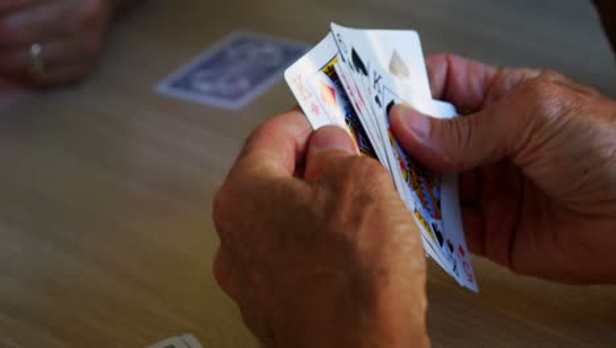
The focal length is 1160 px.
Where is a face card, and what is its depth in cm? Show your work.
Pixel: (433, 193)
Endpoints: (402, 85), (462, 285)
Size in the image = √((462 - 402)² + (285 - 85)²) = 209 px
Physical size ≈ 7.3 cm
Distance from the camera = focal length × physical size / size in the image = 1160 × 7.3 / 209 = 40.5 cm
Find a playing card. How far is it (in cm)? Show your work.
Pixel: (365, 108)
Endpoints: (333, 24), (475, 290)
Size in the image = √((475 - 333)² + (290 - 24)²) = 302 px
Physical size ≈ 10.2 cm
Distance from the camera = focal length × physical size / size in the image = 1160 × 10.2 / 302 = 39.2 cm
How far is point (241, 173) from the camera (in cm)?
35.6
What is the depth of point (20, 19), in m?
0.517
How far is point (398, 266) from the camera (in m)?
0.324
